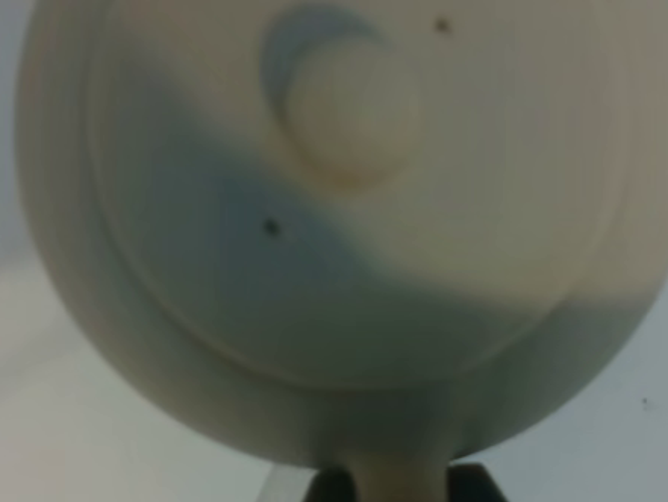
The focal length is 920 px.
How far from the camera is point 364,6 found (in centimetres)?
16.0

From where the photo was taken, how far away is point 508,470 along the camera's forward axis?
301 millimetres

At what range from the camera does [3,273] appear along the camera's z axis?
236 mm

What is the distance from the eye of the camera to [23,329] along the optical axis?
248 millimetres

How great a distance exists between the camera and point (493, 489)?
0.341ft

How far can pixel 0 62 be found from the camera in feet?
0.655
